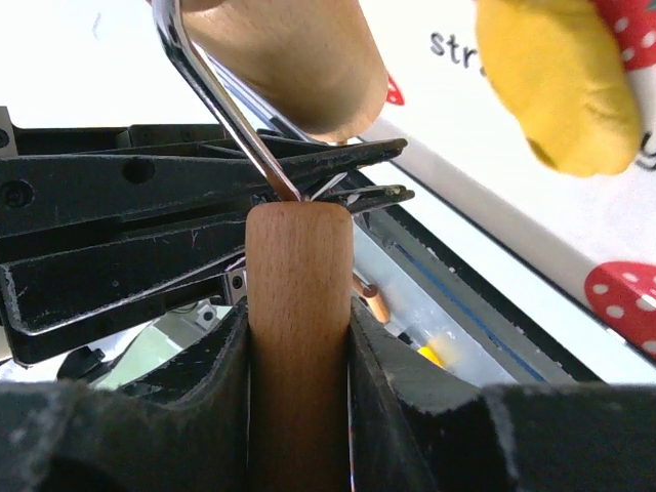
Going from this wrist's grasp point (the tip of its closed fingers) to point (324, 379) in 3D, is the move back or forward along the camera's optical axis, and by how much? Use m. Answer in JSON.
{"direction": "back", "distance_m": 0.043}

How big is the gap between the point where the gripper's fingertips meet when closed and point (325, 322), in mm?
43

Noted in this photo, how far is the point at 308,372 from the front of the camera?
10.4 centimetres

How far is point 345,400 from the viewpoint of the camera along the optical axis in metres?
0.110

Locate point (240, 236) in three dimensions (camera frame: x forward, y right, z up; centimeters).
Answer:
(14.0, -2.8, 0.3)

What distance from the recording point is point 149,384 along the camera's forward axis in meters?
0.073

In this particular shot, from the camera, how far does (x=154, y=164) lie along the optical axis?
130mm

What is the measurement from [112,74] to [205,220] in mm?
623

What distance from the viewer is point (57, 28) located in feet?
1.818

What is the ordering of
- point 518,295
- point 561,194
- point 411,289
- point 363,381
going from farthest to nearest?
point 411,289
point 518,295
point 561,194
point 363,381

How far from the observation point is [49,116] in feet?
2.010

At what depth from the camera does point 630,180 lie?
0.168 meters

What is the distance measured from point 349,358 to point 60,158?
97 mm

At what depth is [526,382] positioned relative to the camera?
437 millimetres

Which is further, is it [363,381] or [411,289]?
[411,289]

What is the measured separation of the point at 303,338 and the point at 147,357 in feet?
2.821

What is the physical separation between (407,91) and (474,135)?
0.162ft

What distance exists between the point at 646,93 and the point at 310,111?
10.3cm

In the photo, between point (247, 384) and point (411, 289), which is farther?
point (411, 289)

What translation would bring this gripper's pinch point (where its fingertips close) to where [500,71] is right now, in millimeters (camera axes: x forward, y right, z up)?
(24, 76, 85)

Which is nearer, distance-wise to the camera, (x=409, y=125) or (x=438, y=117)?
(x=438, y=117)

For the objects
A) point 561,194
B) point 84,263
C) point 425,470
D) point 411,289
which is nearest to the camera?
point 425,470

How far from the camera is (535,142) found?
0.190 m

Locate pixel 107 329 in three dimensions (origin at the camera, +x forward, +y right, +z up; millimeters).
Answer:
(142, -73, -28)

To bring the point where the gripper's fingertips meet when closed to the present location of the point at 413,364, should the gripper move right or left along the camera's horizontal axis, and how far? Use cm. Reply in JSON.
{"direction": "right", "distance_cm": 2.6}

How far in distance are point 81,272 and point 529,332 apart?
1.106 feet

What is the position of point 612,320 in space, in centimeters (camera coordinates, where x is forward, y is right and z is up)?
(21.8, 13.6, -3.6)
